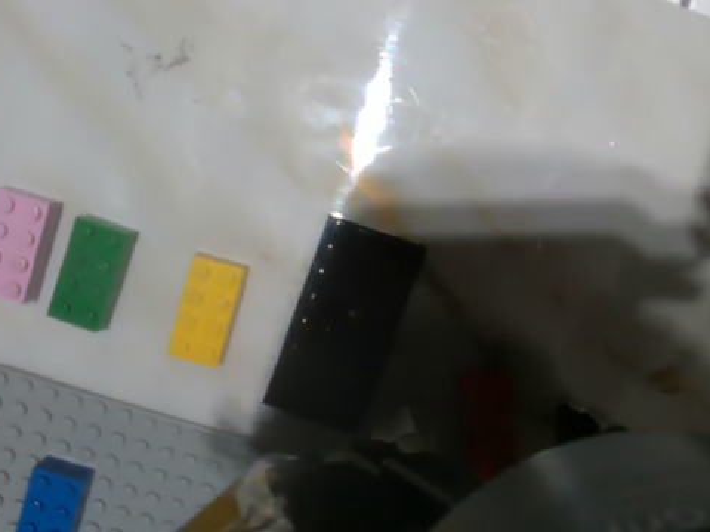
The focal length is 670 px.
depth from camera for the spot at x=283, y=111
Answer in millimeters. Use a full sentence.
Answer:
The camera is separated from the spot at x=283, y=111 by 203 millimeters.
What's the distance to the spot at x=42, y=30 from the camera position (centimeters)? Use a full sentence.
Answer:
The spot at x=42, y=30 sits 20.1 centimeters from the camera.
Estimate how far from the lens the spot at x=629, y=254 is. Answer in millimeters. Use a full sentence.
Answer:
Along the camera's viewing axis, the spot at x=629, y=254 is 206 millimeters out.
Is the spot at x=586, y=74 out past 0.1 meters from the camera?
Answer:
yes
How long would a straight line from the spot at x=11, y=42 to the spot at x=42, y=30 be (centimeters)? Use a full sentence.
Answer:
A string stretched from the spot at x=11, y=42 to the spot at x=42, y=30 would measure 1.0 centimeters.
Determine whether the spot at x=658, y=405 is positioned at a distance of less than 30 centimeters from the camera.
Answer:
yes
